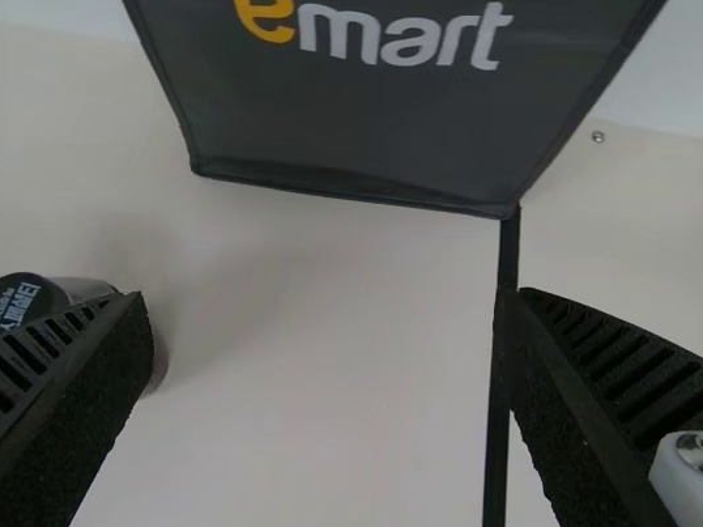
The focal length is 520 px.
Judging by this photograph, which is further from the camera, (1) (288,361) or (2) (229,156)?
(2) (229,156)

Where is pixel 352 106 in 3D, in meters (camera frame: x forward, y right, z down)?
(0.341, 0.001, -0.104)

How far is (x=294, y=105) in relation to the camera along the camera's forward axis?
1.151ft

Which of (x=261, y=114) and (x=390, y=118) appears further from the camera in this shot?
(x=261, y=114)

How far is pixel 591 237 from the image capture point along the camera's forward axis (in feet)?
1.548

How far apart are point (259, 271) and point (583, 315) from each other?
36.3cm

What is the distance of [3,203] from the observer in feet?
1.473

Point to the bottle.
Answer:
[64,302]

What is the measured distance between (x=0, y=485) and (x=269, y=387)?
0.347m

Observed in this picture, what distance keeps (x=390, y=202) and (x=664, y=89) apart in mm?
278

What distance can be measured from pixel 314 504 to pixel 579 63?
34.2 centimetres

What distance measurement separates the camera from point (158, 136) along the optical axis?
48.2cm

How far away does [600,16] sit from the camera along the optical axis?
262 millimetres

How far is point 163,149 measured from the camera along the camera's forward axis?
47.8 cm

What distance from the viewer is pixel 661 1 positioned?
0.826 feet

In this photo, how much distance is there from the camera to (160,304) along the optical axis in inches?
16.70

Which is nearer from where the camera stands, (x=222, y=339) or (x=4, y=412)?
(x=4, y=412)

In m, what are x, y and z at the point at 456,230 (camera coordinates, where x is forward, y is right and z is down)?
(0.465, 0.095, -0.029)
